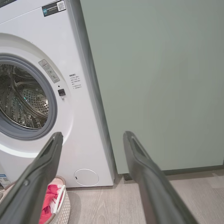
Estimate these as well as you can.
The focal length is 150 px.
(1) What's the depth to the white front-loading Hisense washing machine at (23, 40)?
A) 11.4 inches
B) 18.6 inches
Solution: B)
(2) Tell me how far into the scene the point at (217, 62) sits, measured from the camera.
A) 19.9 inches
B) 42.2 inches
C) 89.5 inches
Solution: A)
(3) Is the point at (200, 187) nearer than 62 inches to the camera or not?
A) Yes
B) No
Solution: A)
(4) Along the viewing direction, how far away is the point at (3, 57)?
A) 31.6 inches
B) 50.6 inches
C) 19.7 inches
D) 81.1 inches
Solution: C)
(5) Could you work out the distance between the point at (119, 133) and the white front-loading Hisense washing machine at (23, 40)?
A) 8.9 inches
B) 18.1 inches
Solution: B)
